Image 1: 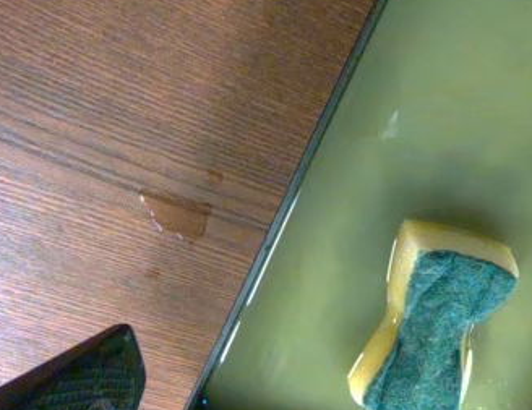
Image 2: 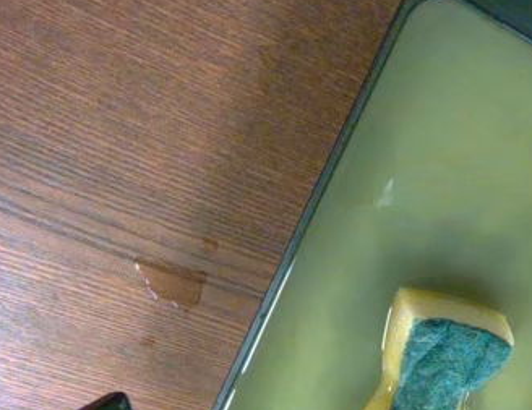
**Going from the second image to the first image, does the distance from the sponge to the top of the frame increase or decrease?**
decrease

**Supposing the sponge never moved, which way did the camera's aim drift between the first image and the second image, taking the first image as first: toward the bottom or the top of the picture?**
the top

